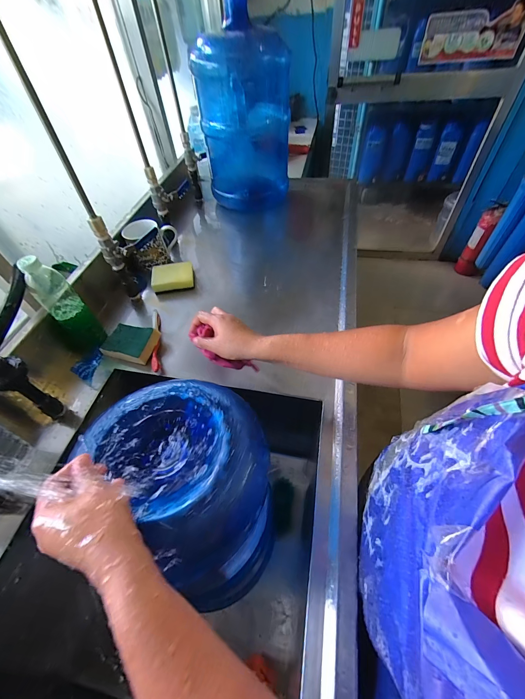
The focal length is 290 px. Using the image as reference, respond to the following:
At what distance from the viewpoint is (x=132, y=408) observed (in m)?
0.40

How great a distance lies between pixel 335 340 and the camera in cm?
40.6

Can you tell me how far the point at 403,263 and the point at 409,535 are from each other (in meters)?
2.14

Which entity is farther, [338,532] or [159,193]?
[159,193]

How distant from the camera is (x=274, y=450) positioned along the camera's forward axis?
2.550 feet

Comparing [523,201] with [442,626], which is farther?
[523,201]

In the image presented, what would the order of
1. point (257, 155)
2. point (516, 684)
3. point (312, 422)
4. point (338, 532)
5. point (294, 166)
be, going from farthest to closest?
point (294, 166) → point (257, 155) → point (312, 422) → point (338, 532) → point (516, 684)

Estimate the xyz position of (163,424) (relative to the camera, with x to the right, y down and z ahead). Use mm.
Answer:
(-132, 100, 381)

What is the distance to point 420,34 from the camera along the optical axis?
169.2cm

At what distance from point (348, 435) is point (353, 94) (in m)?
1.77

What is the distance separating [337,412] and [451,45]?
69.00 inches

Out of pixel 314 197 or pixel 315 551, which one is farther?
pixel 314 197

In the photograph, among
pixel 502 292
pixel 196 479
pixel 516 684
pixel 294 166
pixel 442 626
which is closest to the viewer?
pixel 516 684

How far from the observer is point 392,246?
201.1cm

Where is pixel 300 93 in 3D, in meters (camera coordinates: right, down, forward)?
(0.177, -1.201, 1.339)

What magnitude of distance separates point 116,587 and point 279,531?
1.863ft

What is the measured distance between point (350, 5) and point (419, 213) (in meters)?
1.38

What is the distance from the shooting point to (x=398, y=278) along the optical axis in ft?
6.60

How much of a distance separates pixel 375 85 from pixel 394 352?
1.55 meters

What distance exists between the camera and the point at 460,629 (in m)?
0.13

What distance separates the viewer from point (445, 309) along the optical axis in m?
1.91

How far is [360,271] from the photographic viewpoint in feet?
6.79

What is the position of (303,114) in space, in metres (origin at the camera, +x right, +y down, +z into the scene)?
(0.209, -1.185, 1.435)
